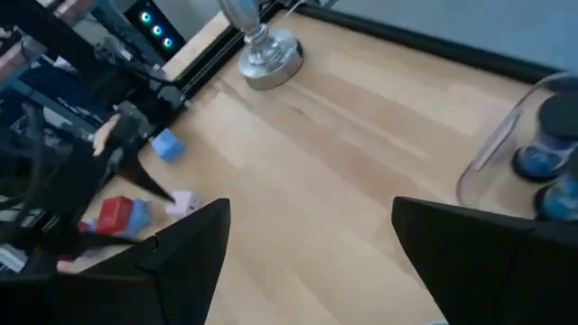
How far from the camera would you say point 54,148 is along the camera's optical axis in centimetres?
26.4

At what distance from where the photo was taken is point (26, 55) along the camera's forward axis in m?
1.43

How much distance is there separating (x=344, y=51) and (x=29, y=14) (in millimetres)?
489

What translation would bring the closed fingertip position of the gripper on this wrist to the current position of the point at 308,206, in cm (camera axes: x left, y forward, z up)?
(-1.9, 30.7, -4.5)

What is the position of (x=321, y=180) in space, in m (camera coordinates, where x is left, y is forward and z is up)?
(-0.049, 0.428, -0.027)

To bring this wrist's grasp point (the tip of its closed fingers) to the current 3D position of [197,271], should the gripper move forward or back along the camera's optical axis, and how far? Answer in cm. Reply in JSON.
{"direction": "back", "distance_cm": 3.2}

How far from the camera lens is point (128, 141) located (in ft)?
1.04

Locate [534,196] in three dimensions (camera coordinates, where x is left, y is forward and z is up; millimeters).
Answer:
(-269, 316, -38)

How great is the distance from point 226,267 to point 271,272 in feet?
0.24

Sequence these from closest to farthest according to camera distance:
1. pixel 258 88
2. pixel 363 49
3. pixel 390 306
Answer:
pixel 390 306 → pixel 363 49 → pixel 258 88

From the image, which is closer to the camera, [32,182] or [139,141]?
[32,182]

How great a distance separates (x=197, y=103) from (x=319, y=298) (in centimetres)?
46.7

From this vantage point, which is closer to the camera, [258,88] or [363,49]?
[363,49]

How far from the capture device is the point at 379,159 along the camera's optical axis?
40.8cm

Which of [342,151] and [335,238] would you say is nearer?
[335,238]

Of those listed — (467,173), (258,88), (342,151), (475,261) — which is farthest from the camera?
(258,88)

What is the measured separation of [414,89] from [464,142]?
0.366 feet

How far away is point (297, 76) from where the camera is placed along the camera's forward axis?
1.809ft

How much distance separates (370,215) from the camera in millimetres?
376

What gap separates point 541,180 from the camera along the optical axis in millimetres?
320

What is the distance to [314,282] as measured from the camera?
36.4 centimetres

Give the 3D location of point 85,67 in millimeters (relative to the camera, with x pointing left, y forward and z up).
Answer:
(343, 491, 160)

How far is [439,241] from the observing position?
0.264ft

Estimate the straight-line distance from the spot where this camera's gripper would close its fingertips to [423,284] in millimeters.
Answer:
276

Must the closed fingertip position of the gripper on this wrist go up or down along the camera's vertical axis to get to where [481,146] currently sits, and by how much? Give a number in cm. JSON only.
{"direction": "up", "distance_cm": 3.7}

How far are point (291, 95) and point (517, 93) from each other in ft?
1.09
